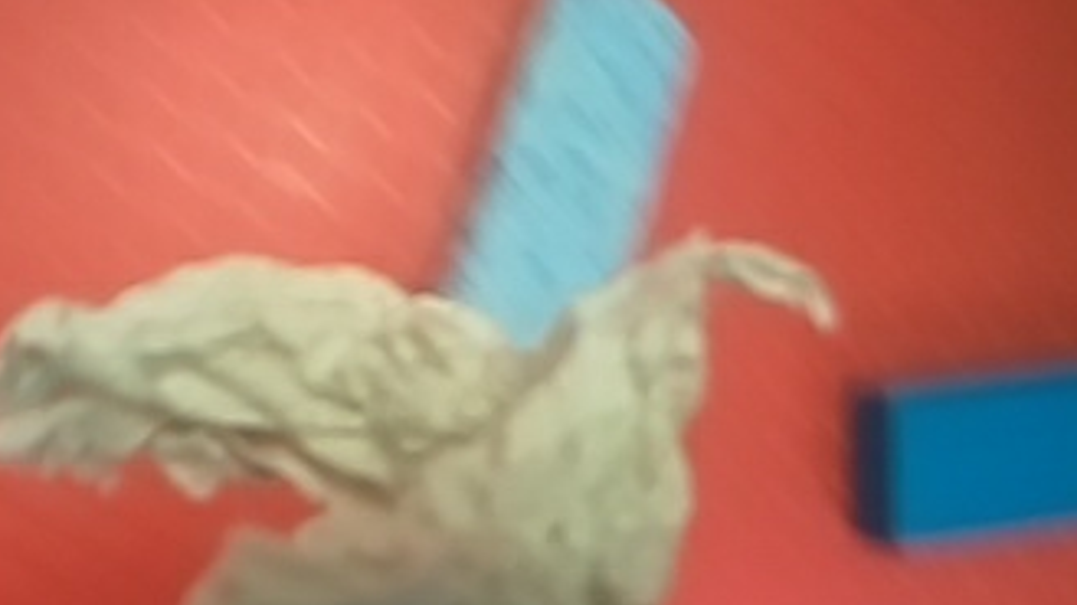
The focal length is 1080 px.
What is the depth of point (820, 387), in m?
0.194
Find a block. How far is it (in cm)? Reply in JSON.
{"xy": [1019, 449], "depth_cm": 18.6}
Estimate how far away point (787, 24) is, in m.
0.185
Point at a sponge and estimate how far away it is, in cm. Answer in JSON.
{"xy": [571, 152], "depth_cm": 16.7}
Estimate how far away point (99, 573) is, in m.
0.185
